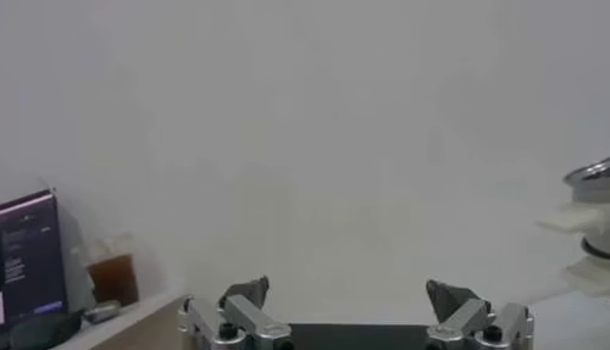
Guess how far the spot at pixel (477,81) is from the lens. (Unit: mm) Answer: Roughly 690mm.
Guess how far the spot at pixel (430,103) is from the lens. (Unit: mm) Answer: Roughly 705mm.
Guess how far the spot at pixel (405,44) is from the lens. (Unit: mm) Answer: Roughly 713mm.
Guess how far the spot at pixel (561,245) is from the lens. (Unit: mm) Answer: Roughly 661mm.
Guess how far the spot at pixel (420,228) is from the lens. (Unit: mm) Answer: Roughly 706mm.
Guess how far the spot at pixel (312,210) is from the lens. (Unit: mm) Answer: Roughly 741mm.
